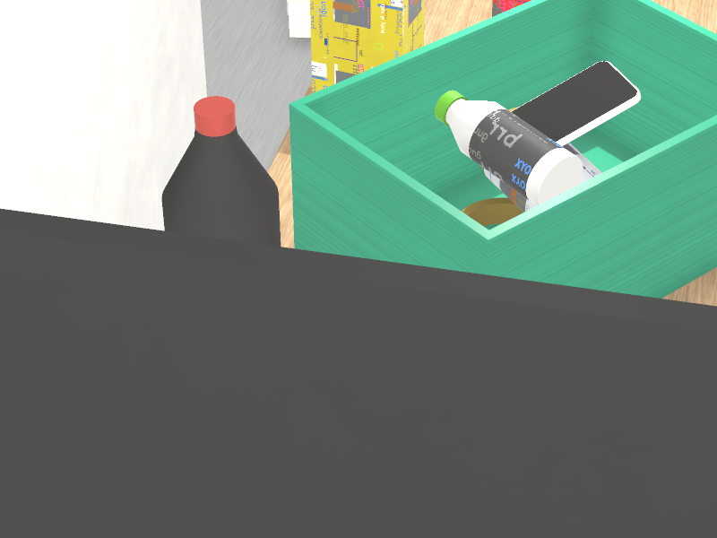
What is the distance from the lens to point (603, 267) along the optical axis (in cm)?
150.1

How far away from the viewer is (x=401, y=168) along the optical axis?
1661 millimetres

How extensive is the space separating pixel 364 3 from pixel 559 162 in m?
0.35

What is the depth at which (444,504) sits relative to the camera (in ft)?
3.30

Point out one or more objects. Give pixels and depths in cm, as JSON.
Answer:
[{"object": "bottle", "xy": [509, 147], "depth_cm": 150.2}]

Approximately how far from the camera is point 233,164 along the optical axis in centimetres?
127.7

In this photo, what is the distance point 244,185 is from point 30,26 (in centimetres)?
82.6

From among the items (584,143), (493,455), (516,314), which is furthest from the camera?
(584,143)

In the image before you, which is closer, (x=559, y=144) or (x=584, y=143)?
(x=559, y=144)

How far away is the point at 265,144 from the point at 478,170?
1.18 meters

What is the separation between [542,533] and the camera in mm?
1001

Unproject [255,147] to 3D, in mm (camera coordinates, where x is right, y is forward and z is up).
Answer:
(-169, 2878, 200)

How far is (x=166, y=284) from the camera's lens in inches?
37.52

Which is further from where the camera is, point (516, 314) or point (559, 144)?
point (559, 144)

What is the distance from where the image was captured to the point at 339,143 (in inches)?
58.87

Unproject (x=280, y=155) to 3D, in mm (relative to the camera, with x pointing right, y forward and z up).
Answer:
(-80, 1776, 115)

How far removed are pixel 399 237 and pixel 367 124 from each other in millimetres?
164

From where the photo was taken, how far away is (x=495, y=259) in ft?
4.57
